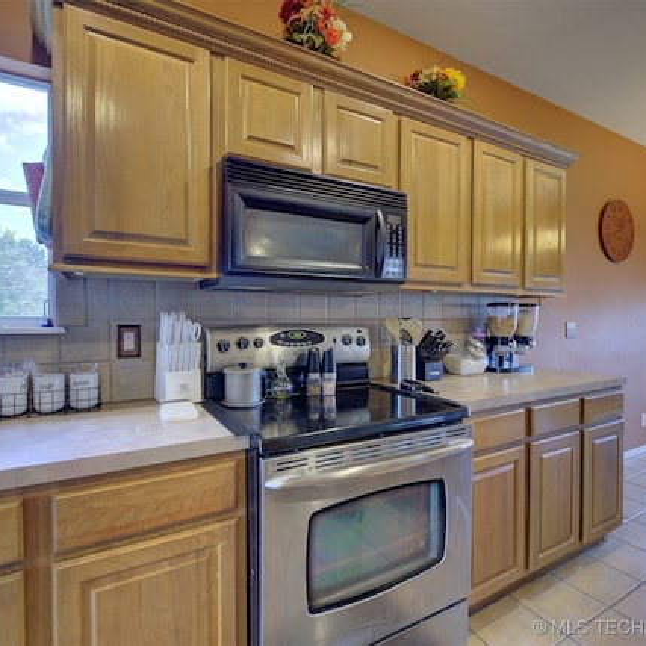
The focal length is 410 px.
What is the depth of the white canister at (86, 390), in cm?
139.0
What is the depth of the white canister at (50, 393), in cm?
134.9
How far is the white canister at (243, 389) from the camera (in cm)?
144.5
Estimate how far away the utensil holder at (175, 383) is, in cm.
148.5
